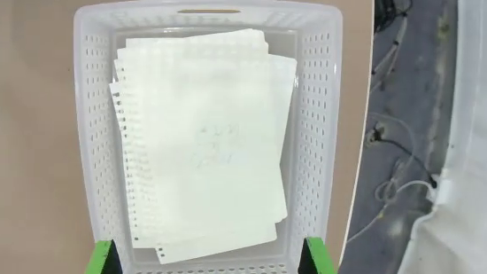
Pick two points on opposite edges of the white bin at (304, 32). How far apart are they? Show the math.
True size ≈ 21.2 cm
Edges: (81, 153), (334, 153)
Apparent size = 334 − 81 = 253 px
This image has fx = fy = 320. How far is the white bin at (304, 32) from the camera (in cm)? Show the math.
Depth = focal length × true size ÷ apparent size = 320 × 21.2 ÷ 253 = 26.8 cm
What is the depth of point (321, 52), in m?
0.263
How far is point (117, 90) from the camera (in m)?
0.292
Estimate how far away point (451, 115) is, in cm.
131.6
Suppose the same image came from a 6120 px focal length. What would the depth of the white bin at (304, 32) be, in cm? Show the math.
Depth = focal length × true size ÷ apparent size = 6120 × 21.2 ÷ 253 = 512.8 cm
